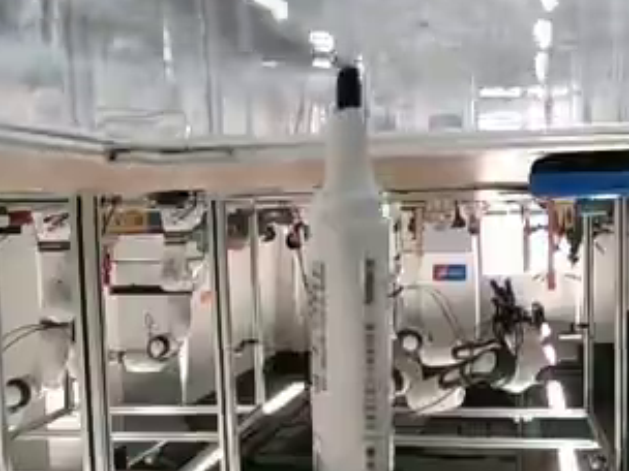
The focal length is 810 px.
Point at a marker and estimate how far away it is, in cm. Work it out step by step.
Location: (350, 240)
Endpoints: (313, 405), (390, 405)
Apparent size = 390 - 313 = 77 px
Actual size ≈ 1.4 cm
Distance = focal length * actual size / apparent size = 810 * 1.4 / 77 = 14.7 cm
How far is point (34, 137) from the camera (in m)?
0.249
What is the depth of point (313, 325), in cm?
14.3
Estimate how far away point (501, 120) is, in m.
0.295
